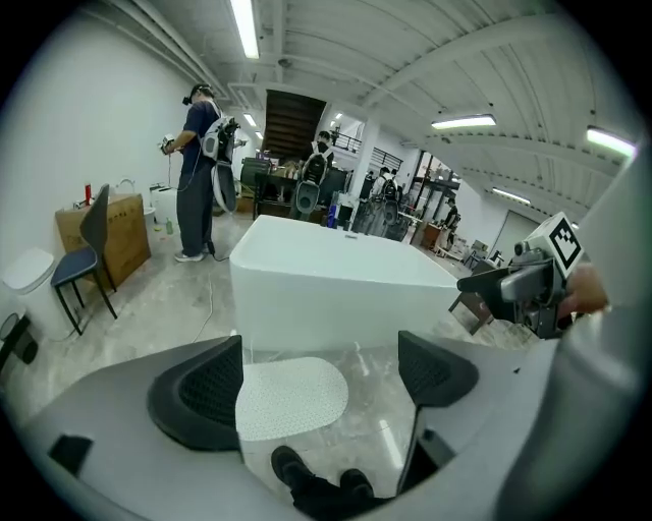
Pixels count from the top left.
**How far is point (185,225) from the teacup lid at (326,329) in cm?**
not in view

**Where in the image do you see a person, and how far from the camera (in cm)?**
(196,174), 91 centimetres

